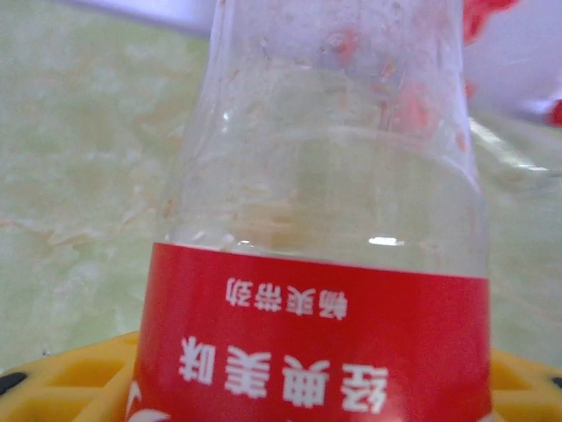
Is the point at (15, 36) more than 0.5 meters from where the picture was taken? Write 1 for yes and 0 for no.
0
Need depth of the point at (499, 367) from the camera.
0.072 meters.
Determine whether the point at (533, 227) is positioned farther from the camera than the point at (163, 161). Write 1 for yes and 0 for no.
1
